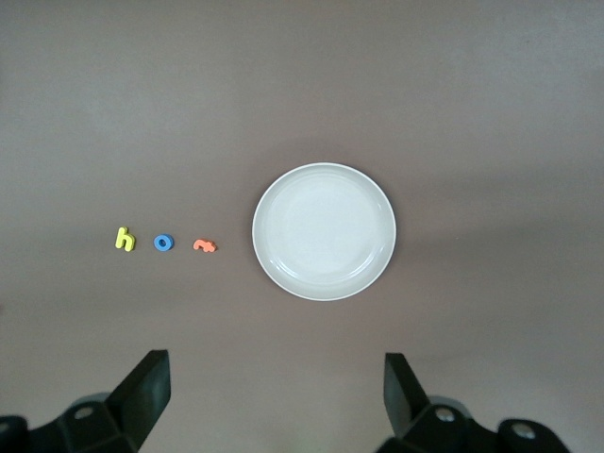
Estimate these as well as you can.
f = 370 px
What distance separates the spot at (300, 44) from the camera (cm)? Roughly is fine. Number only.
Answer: 47
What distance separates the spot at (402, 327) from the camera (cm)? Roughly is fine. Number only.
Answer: 56
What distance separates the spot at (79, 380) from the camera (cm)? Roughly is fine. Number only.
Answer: 61
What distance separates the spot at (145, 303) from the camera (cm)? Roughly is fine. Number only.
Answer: 57
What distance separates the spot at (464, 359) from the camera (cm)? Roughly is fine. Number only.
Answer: 57
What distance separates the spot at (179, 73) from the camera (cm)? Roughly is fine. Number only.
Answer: 48
